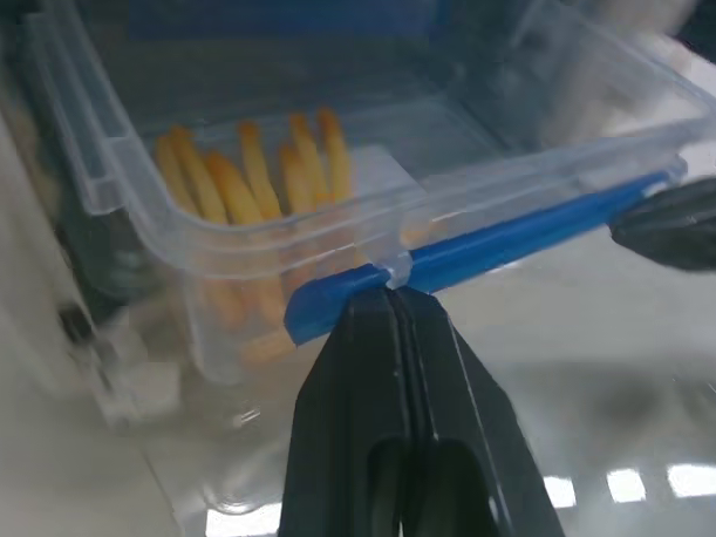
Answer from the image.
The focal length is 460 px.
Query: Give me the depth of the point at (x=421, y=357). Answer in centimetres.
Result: 6.7 centimetres.
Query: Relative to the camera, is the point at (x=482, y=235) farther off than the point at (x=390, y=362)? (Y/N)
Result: Y.
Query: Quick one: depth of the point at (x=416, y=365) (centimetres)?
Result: 6.6 centimetres.
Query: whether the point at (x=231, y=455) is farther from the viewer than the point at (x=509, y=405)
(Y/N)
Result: Y.
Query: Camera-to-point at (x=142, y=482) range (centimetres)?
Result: 14.8 centimetres.
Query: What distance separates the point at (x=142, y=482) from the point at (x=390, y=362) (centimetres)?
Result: 12.5 centimetres.
